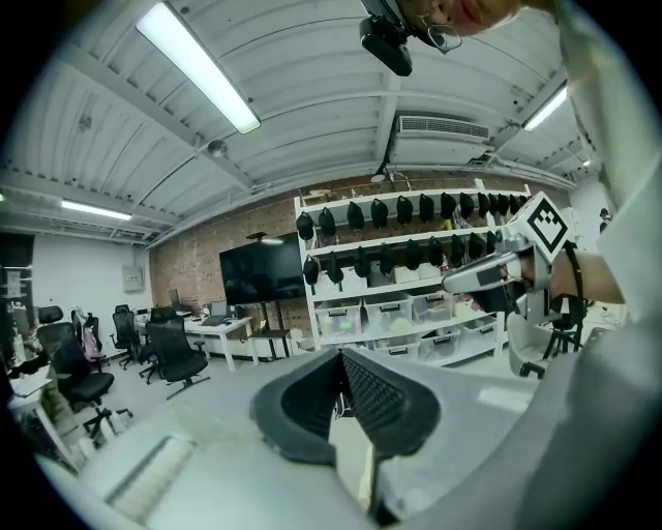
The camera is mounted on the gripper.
Quick one: the spot at column 263, row 266 nearer the lens than the spot at column 280, row 186? Return a boolean. true
What distance separates the spot at column 311, row 318 from the camera? Report lengths in feet. 4.6ft
Ranking the spot at column 309, row 198 and the spot at column 340, row 235 by distance from the camera, which comes out farther? the spot at column 340, row 235
Tell me the distance from the viewpoint to the spot at column 453, row 267. Report lengths in feet. 4.5ft
